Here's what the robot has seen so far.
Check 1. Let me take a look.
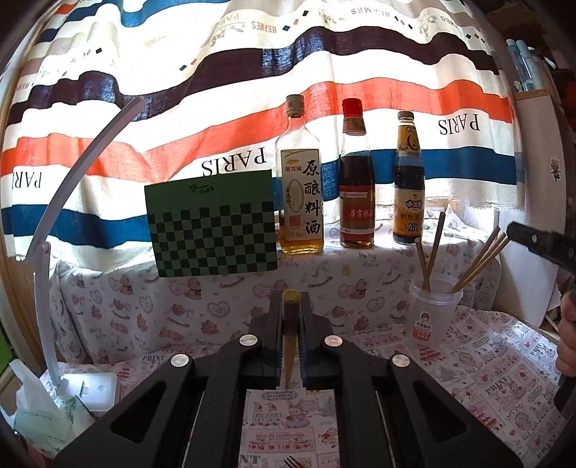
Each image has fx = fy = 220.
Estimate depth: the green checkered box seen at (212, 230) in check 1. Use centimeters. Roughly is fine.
approximately 27 cm
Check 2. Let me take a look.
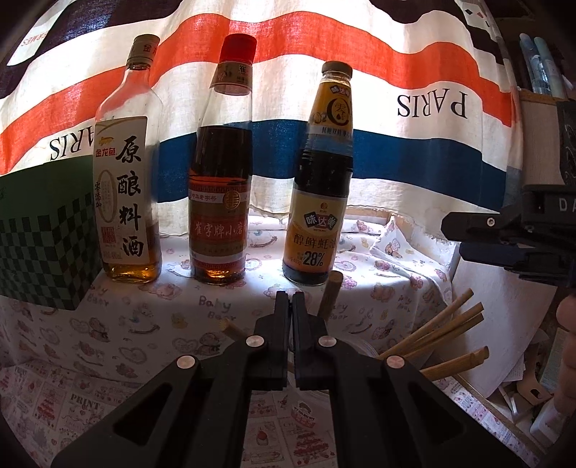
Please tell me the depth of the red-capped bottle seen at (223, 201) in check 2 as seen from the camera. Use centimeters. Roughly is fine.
approximately 19 cm
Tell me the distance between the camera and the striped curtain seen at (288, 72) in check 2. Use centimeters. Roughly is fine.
approximately 18 cm
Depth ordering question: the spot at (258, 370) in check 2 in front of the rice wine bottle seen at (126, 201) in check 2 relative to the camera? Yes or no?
yes
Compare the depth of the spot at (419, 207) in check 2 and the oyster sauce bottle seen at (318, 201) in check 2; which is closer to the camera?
the oyster sauce bottle seen at (318, 201) in check 2
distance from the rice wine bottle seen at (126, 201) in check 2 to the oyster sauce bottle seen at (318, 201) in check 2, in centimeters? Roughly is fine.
approximately 18 cm
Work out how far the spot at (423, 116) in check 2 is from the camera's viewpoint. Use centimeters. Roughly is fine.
approximately 22 cm
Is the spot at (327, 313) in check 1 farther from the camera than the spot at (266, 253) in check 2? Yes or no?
yes
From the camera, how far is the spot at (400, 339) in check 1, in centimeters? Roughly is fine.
approximately 32 cm
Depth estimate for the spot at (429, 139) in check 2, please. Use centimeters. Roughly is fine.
approximately 21 cm
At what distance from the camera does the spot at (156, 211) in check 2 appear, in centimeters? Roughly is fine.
approximately 20 cm
